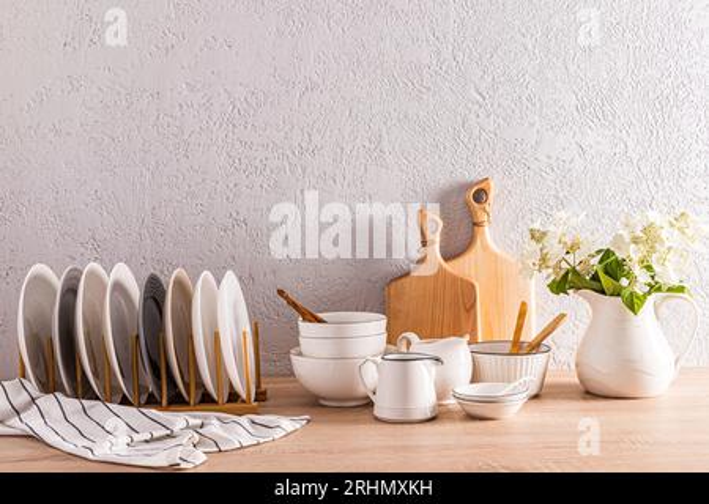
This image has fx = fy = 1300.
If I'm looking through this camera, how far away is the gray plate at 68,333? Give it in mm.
2055 millimeters

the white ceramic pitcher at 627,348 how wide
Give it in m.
0.186 meters

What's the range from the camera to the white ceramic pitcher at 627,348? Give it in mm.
2033 millimeters

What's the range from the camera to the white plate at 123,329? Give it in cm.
210.2 centimeters

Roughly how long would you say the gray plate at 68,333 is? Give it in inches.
7.9 inches

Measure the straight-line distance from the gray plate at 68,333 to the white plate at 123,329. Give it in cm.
9.2 centimeters

